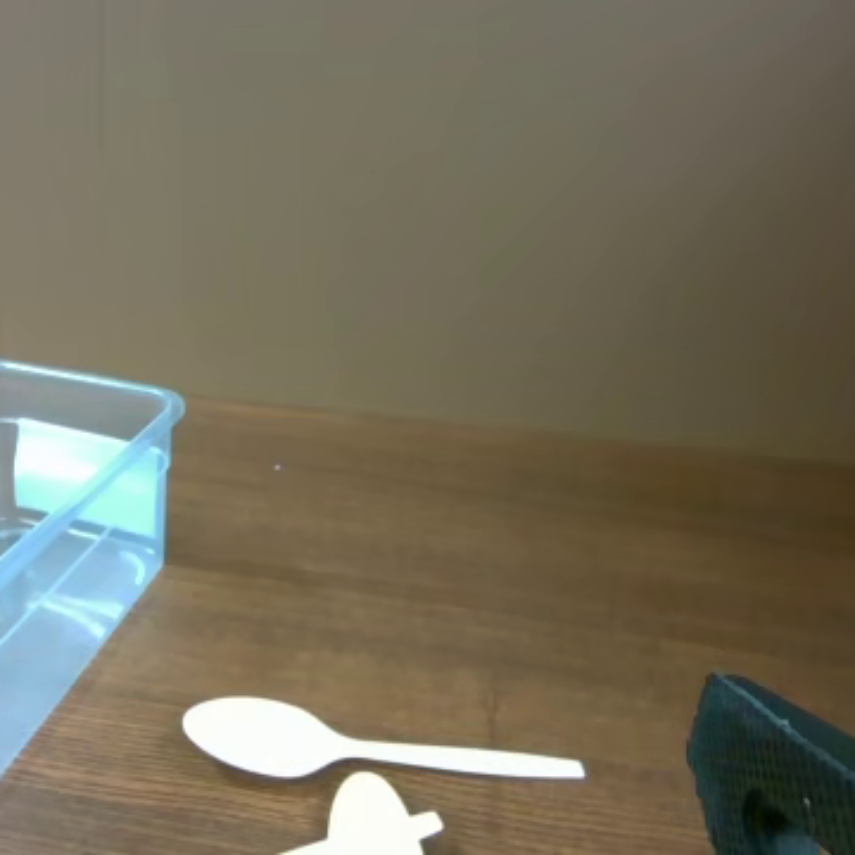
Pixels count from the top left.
Along the direction of approach, how far does the translucent white handle at (480, 761) lie ahead of the tips? -> 16.3 centimetres
Along the direction of approach, how far does the white spoon at (260, 735) lie ahead of the tips? -> 16.0 centimetres
Which direction, left or right, aligns the end effector with the white spoon at (260, 735)? -> Left
Relative to the gripper's current aim, how far over and up or down is the translucent white handle at (480, 761)? -> Right by 6.7 centimetres / down by 19.1 centimetres
